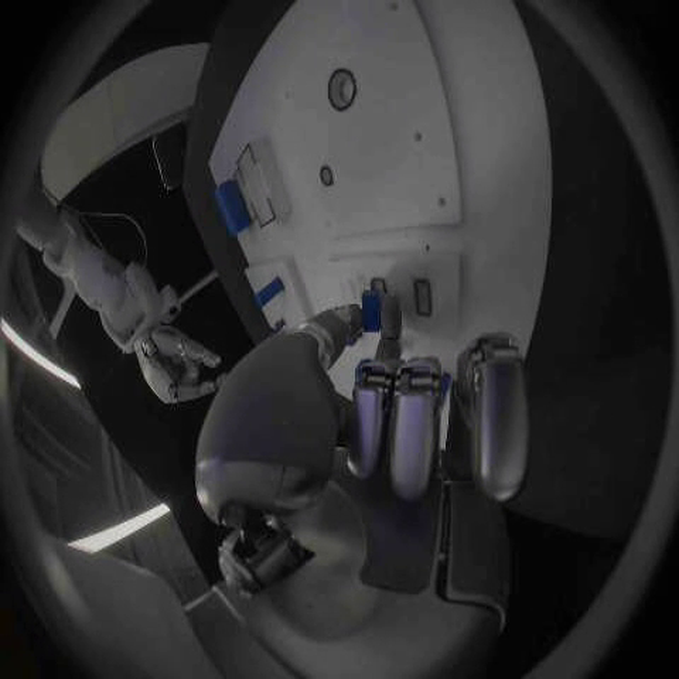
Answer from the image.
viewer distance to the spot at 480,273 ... 98mm
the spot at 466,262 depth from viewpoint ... 101mm
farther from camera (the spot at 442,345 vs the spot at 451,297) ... the spot at 442,345
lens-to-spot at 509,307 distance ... 93mm
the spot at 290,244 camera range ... 207mm
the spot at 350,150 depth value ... 101mm
